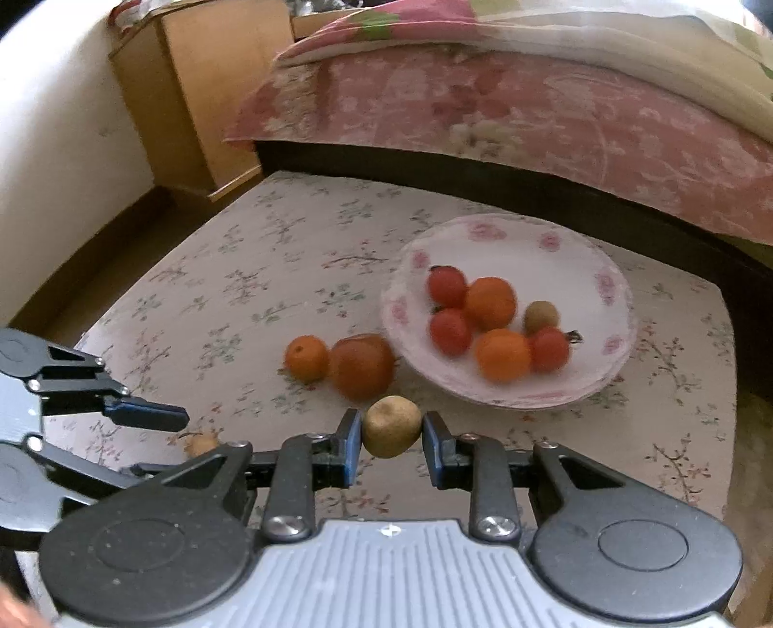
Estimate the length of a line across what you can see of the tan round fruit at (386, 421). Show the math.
Actual span: about 2.3 cm
Endpoints: (372, 405), (409, 447)
Span in the image = sqrt((409 - 372)^2 + (447 - 405)^2) = 56 px
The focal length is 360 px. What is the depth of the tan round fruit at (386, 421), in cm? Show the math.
Distance = focal length * actual span / span in the image = 360 * 2.3 / 56 = 14.8 cm
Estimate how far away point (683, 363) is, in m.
0.210
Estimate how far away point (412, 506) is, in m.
0.189
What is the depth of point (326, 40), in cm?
31.3
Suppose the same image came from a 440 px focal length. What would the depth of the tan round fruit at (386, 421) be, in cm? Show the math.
Distance = focal length * actual span / span in the image = 440 * 2.3 / 56 = 18.1 cm
